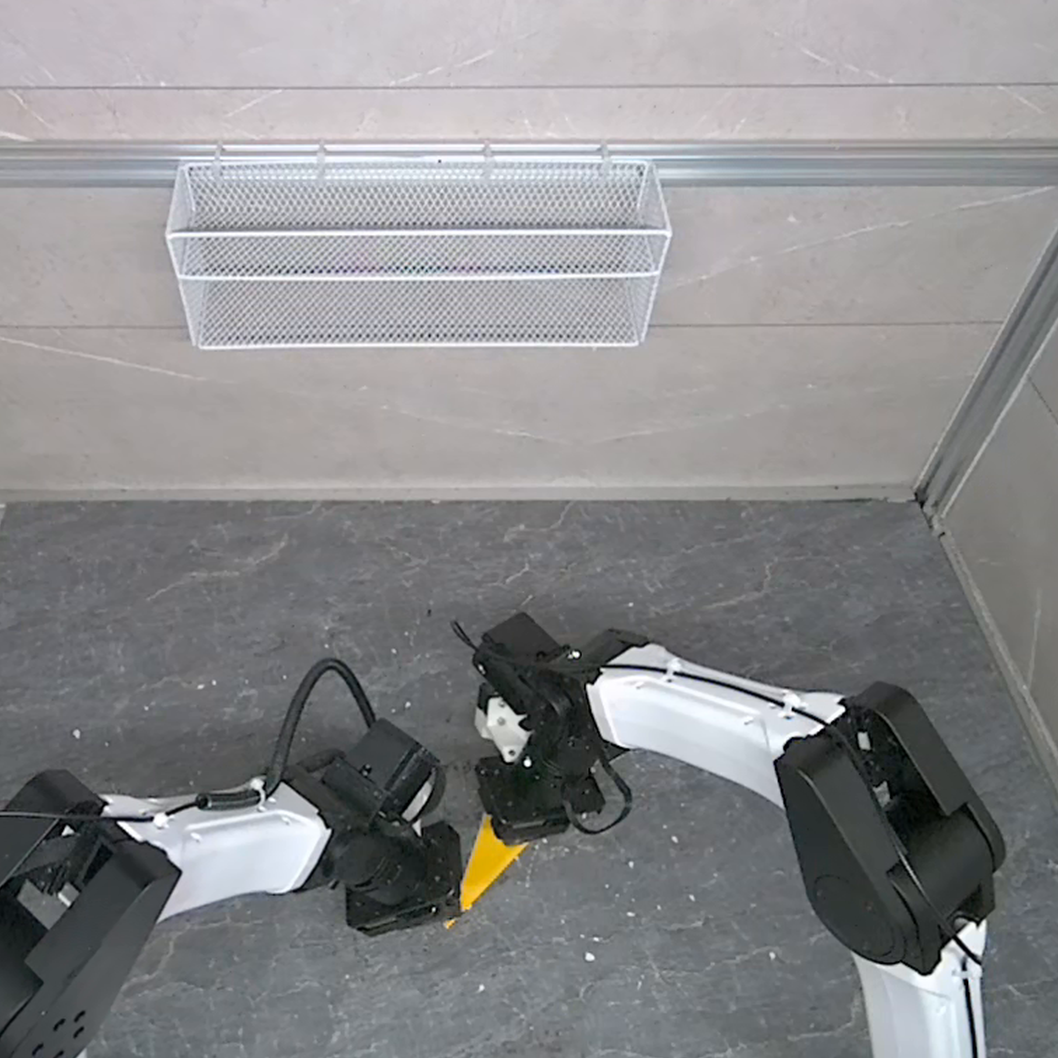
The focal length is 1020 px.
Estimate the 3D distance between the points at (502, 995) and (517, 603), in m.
0.428
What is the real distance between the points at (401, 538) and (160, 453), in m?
0.310
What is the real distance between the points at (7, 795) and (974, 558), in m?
1.121
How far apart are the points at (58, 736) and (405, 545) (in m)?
0.433
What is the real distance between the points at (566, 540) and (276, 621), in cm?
35.3
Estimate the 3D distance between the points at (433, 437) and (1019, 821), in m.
0.718
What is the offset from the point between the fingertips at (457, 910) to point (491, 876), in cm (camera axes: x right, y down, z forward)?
3.2, -2.4, 2.1
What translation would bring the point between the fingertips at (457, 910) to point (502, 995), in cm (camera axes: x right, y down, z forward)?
3.5, 5.8, -4.4
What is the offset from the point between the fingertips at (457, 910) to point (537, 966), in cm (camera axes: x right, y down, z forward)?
6.7, 4.0, -2.5
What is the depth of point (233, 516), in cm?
122.3
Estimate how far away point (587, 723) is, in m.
0.727
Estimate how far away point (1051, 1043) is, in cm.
83.9
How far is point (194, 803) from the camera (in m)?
0.563
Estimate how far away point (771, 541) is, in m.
1.194
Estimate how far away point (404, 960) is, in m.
0.879
